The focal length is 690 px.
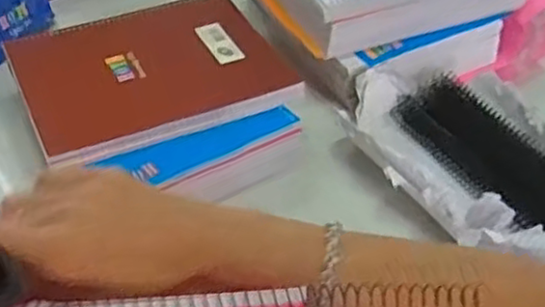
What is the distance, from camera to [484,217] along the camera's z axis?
590mm

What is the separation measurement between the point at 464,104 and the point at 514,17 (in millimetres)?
119

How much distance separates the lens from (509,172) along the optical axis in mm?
672

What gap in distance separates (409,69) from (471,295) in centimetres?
45.5

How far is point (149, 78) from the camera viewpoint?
0.67 m

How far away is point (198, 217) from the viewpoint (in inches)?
14.05

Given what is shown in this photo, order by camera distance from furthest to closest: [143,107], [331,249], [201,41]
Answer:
[201,41] → [143,107] → [331,249]

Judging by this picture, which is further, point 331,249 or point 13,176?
point 13,176

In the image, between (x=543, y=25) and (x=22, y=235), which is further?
(x=543, y=25)

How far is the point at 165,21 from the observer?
2.415 ft

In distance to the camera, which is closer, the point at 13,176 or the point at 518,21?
the point at 13,176

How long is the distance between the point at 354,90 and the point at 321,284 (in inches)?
15.46

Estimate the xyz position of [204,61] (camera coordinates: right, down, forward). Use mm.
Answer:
(-68, -91, 691)

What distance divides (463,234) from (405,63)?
0.732ft

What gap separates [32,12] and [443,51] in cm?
46.7

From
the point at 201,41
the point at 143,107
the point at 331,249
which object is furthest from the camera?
the point at 201,41

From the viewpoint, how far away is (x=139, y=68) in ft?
2.23

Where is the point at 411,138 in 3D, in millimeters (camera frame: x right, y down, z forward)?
(139, -14, 707)

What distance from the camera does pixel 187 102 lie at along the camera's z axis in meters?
0.66

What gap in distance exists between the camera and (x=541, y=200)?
0.65 meters

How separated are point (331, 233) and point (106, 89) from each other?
1.180ft

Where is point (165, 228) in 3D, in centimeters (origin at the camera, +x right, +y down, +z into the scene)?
(-5.4, 3.8, 34.2)

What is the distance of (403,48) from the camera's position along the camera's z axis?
749 millimetres
